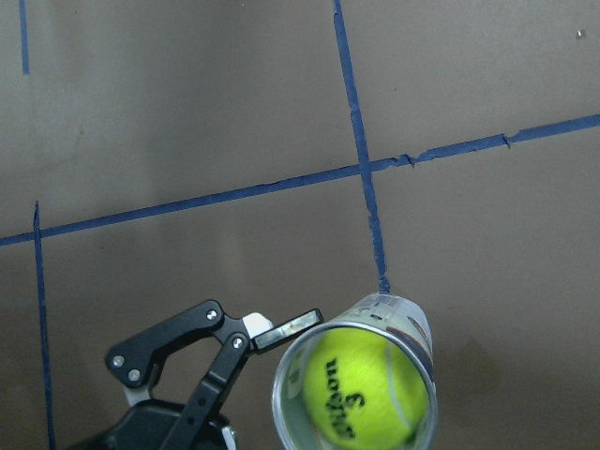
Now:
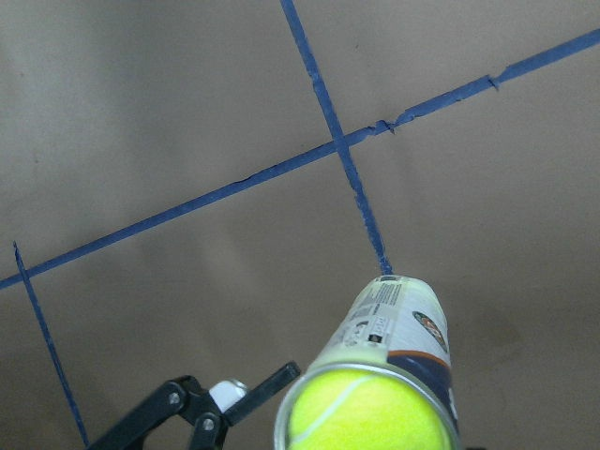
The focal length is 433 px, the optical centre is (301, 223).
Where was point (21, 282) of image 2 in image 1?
[31, 241]
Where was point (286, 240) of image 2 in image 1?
[297, 245]
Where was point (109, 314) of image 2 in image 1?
[110, 286]
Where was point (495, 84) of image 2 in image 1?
[508, 143]
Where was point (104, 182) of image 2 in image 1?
[140, 162]
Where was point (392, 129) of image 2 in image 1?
[413, 164]
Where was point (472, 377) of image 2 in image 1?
[446, 405]
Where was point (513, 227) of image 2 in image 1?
[505, 269]
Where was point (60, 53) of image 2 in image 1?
[132, 45]
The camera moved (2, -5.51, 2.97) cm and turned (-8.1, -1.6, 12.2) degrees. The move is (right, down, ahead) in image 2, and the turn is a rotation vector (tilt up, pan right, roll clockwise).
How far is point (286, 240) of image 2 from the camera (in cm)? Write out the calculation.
In image 1: (297, 245)
Lens distortion: small
Corrected for the turn = (297, 245) rotated by (8.1, 1.6, -12.2) degrees = (307, 183)
Shift in y = 183 - 240 = -57 px
Pixels from centre = 183 - 223 = -40 px
Depth = (focal length * move down - pixels from centre * move ahead) / shift = (433 * (-5.51) - (-40) * 2.97) / (-57) = (-2385.83 - (-118.8)) / (-57) = -2267.03 / (-57) = 39.8 cm
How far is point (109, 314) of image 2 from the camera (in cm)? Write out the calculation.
In image 1: (110, 286)
Lens distortion: small
Corrected for the turn = (110, 286) rotated by (8.1, 1.6, -12.2) degrees = (138, 261)
Shift in y = 261 - 314 = -53 px
Pixels from centre = 261 - 223 = 38 px
Depth = (focal length * move down - pixels from centre * move ahead) / shift = (433 * (-5.51) - 38 * 2.97) / (-53) = (-2385.83 - 112.86) / (-53) = -2498.69 / (-53) = 47.1 cm
